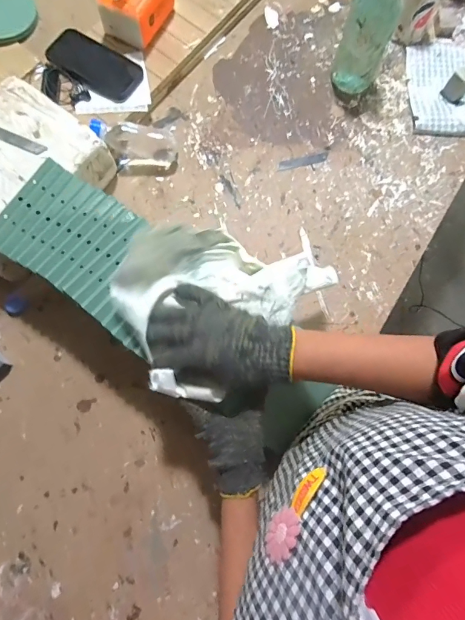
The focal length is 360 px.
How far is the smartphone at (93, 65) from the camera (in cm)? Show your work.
Edges: (53, 41), (135, 89)
Real span across the view ≈ 17.0 cm
Apparent span = √((135 − 53)² + (89 − 41)²) = 95 px
Distance from the camera = focal length × real span ÷ apparent span = 360 × 17.0 ÷ 95 = 64.4 cm
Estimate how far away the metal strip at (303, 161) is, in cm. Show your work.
Edges: (278, 168), (328, 156)
Real span across the view ≈ 9.4 cm
Apparent span = √((328 − 278)² + (168 − 156)²) = 51 px
Distance from the camera = focal length × real span ÷ apparent span = 360 × 9.4 ÷ 51 = 66.4 cm
